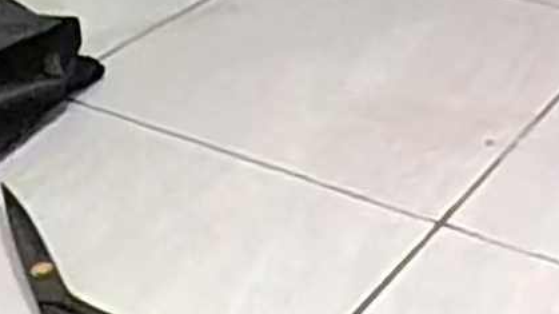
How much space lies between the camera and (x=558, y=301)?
680 millimetres

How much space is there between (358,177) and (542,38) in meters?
0.313

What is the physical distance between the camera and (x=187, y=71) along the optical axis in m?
0.955

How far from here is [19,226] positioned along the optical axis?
745 millimetres

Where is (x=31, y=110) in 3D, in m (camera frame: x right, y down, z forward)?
(-0.204, -0.038, 0.877)

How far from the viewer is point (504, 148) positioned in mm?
838

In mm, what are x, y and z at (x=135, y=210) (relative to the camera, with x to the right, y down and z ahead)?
(-103, 38, 762)

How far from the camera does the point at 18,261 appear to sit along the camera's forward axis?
0.719 m

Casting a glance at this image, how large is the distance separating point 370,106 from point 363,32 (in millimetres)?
141

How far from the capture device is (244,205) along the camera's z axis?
30.57 inches

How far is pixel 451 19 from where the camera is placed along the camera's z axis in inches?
41.66

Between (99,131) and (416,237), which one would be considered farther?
(99,131)

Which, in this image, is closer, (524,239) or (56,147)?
(524,239)

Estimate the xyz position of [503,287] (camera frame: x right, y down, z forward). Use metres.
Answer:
(0.147, 0.086, 0.690)

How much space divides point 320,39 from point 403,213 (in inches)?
11.84

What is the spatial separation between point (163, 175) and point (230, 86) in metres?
0.148

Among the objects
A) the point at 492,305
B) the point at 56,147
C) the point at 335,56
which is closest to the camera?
the point at 492,305

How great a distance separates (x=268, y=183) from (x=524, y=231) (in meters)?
0.194

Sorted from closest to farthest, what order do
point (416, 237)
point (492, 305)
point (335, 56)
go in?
point (492, 305) < point (416, 237) < point (335, 56)

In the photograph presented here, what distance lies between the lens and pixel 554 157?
2.700 feet

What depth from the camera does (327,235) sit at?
29.56 inches

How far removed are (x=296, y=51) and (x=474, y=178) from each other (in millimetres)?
271

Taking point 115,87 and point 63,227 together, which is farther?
point 115,87
